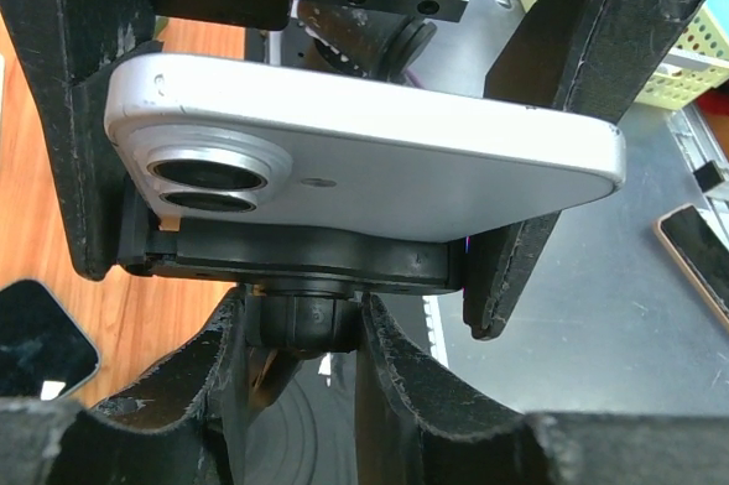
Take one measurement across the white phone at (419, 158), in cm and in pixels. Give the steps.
Real span ≈ 6.6 cm
Edges: (106, 130), (623, 177)
Span in pixels = sqrt((623 - 106)^2 + (177 - 130)^2) = 519 px
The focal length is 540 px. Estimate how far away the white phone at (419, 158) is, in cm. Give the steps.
Depth = focal length * real span / span in pixels = 540 * 6.6 / 519 = 6.9 cm
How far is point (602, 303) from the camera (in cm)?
46.1
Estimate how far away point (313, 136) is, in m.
0.063
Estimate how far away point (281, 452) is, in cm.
31.4
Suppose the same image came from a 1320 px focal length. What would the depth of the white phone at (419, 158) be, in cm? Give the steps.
Depth = focal length * real span / span in pixels = 1320 * 6.6 / 519 = 16.8 cm
